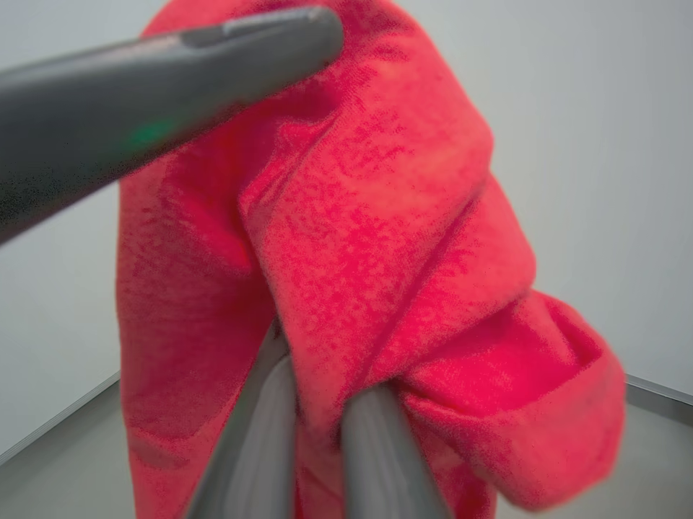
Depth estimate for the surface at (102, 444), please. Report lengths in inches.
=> 22.3 in
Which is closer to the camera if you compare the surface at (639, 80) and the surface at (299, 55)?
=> the surface at (299, 55)
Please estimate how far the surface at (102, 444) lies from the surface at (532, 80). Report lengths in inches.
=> 35.1 in
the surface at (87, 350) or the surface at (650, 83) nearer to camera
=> the surface at (650, 83)
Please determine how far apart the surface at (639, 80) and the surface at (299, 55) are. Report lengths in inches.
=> 22.3 in
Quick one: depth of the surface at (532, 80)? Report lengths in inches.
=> 20.2 in
